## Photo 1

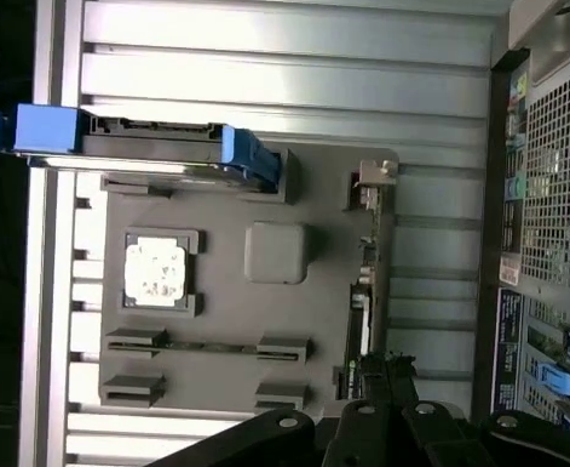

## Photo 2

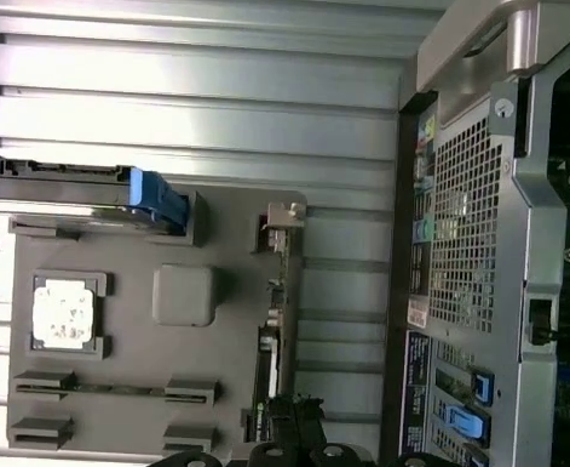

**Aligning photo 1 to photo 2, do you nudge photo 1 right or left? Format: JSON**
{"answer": "left"}

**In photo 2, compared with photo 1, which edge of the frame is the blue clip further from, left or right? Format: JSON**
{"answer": "right"}

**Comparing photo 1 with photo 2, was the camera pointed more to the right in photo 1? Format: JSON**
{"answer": "no"}

